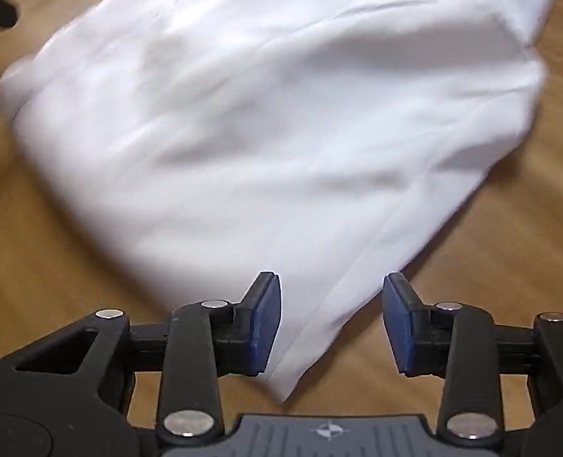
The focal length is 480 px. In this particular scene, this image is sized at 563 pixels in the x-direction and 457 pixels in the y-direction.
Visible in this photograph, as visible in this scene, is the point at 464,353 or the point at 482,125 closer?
the point at 464,353

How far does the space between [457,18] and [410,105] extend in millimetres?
63

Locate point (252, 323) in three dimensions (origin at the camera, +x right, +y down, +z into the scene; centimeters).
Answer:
(-0.6, 2.0, 9.9)

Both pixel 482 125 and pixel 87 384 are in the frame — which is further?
pixel 482 125

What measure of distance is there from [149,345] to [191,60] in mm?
223

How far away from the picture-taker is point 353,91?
0.27 meters

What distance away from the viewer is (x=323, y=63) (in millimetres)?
269

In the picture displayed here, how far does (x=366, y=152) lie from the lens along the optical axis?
249mm

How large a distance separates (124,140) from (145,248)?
0.07m

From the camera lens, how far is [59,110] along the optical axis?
0.28m

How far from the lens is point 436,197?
237 mm

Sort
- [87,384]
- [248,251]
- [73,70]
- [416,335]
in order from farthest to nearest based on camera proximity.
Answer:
[73,70] > [248,251] > [416,335] > [87,384]

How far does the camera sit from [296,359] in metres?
0.21

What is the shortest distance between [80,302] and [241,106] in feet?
0.45

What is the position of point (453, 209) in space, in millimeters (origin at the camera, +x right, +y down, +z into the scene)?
(89, -9, 236)

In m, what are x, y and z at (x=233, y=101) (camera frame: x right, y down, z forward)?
(-0.027, -0.069, 0.253)

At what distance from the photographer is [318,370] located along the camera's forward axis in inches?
8.47

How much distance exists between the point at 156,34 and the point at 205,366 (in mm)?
271

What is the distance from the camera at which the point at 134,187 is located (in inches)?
9.63

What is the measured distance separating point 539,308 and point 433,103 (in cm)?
12.9

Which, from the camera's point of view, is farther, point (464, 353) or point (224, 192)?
point (224, 192)

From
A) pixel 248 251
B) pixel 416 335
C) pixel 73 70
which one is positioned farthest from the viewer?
pixel 73 70

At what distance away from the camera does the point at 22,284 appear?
0.24 meters
